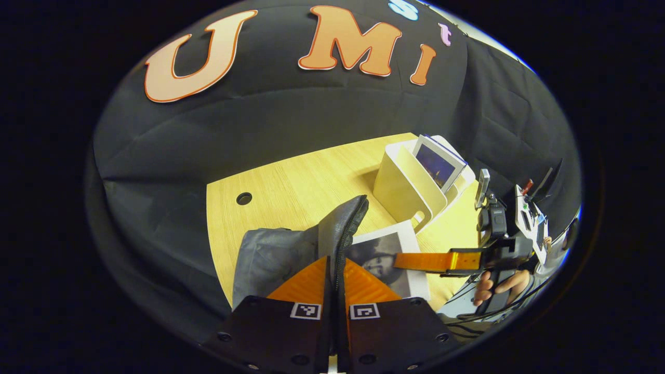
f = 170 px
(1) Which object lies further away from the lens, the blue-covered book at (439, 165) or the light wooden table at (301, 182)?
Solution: the light wooden table
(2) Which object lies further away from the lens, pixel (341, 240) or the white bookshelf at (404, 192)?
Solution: the white bookshelf at (404, 192)
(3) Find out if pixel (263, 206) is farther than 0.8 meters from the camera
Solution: no
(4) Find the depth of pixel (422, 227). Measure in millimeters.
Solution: 397 millimeters
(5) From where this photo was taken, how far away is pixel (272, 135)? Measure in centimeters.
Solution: 51.9 centimeters
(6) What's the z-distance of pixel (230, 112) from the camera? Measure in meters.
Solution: 0.364 meters
